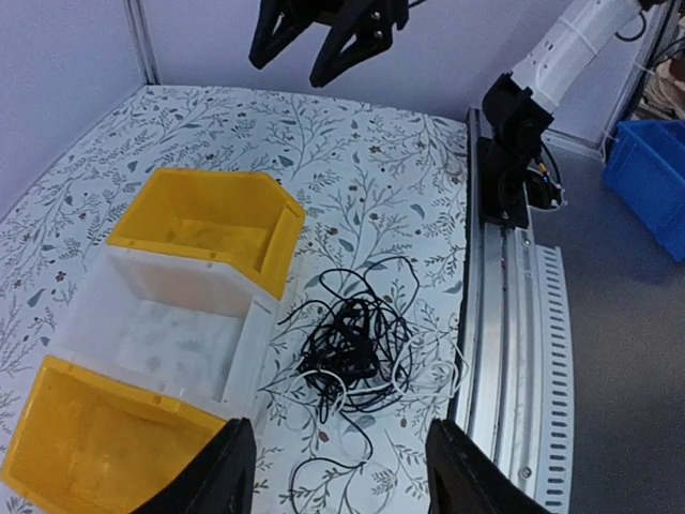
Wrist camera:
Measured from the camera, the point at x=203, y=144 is 54 centimetres away.
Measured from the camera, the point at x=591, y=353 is 33 centimetres away.
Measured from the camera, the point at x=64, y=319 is 25 centimetres away.
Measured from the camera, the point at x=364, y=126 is 58 centimetres away.
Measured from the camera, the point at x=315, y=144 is 54 centimetres away.
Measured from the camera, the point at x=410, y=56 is 60 centimetres away.
